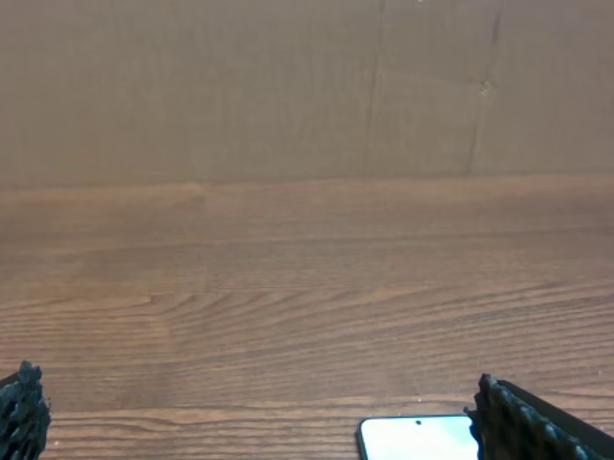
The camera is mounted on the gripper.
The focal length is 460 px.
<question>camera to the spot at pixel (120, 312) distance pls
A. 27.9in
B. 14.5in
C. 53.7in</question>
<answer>B</answer>
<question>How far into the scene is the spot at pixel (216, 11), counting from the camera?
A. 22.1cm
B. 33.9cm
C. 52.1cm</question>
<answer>C</answer>
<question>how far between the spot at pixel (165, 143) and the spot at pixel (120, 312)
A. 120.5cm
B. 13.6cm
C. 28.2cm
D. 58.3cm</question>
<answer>C</answer>
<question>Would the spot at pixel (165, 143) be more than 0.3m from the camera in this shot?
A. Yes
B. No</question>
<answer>A</answer>
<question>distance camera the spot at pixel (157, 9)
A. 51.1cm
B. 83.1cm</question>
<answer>A</answer>
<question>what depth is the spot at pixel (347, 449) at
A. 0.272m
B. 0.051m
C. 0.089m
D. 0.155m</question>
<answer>A</answer>
